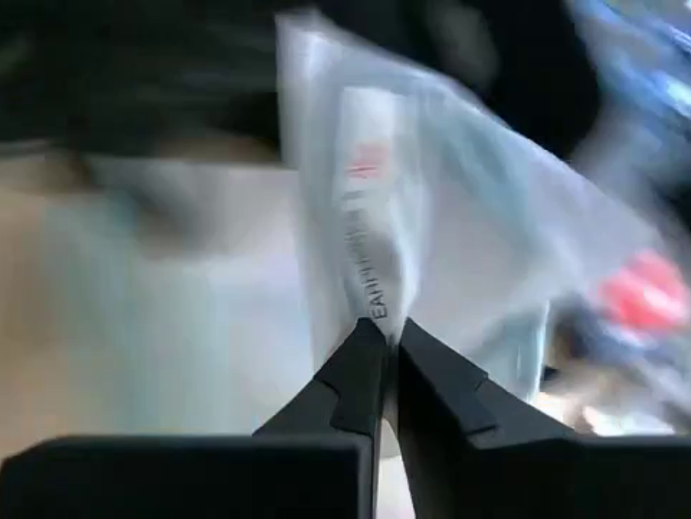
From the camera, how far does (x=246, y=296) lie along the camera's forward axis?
0.338 metres

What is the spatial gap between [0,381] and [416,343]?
25.7 centimetres

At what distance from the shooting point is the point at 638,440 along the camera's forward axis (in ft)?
0.114

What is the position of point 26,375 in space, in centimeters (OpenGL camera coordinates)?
(-17.5, -6.4, -25.3)

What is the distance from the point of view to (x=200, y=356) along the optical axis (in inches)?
11.99

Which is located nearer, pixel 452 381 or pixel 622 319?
pixel 452 381

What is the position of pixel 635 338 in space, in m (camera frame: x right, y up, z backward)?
(0.333, -0.090, -0.532)

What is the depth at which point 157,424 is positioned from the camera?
0.275m

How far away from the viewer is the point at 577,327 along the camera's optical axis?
499 millimetres

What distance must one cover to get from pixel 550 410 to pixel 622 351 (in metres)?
0.135

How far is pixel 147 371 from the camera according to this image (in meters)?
0.285

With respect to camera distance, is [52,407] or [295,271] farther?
[295,271]

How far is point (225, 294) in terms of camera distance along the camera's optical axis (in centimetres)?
33.0

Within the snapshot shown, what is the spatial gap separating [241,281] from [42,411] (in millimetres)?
142

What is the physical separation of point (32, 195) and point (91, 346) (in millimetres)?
106

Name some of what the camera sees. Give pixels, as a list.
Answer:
- clear plastic bag [386,216]

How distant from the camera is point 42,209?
0.963ft

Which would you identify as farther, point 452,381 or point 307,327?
point 307,327
